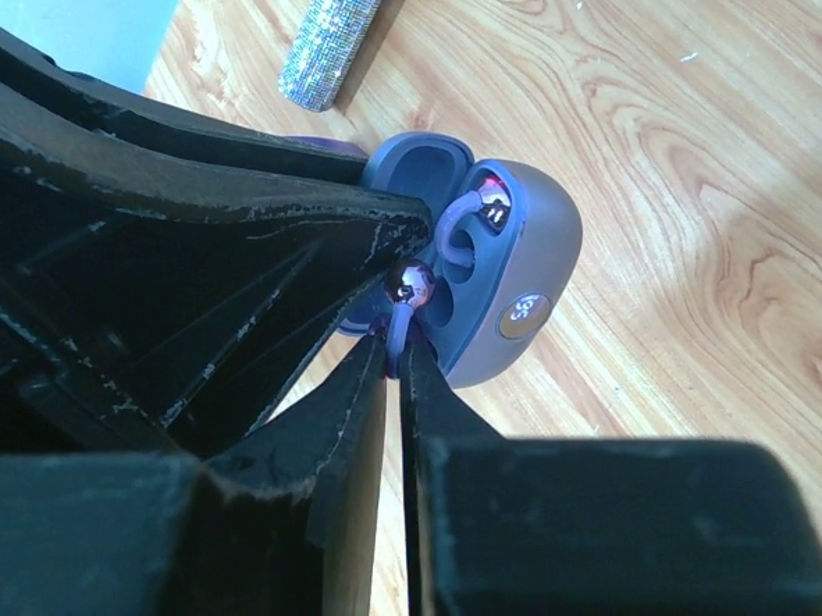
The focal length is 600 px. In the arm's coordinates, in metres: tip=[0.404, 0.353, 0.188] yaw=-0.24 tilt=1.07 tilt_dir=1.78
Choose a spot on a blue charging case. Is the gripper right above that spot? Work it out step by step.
Blue charging case: pixel (481, 317)
Going straight down, the gripper lands at: (392, 350)
Offset right in the picture ≈ 0.021 m
Offset up in the picture ≈ 0.008 m
Picture right, in the arm's axes = (cos(yaw), sin(yaw)) = (cos(-0.24), sin(-0.24)) = (0.971, -0.238)
Picture up, in the arm's axes = (-sin(yaw), cos(yaw)) = (0.238, 0.971)
Move = offset right * picture right + offset up * picture up = 0.021 * (0.971, -0.238) + 0.008 * (0.238, 0.971) = (0.022, 0.003) m
New position = tip + move = (0.404, 0.353) + (0.022, 0.003) = (0.426, 0.356) m
Distance to move = sqrt(0.022^2 + 0.003^2) = 0.022 m
Lined up (within 0.02 m)? 0.022 >= 0.02, so no
